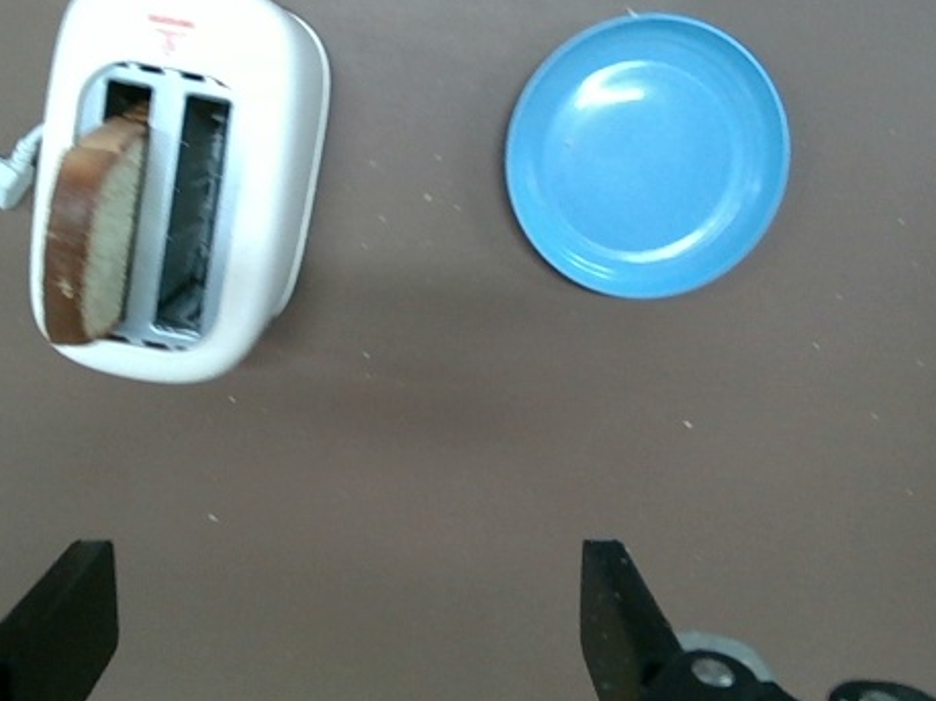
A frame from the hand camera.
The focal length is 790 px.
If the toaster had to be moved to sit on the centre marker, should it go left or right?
right
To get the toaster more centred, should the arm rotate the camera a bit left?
yes
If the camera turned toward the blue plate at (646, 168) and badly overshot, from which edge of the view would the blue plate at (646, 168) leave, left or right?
left
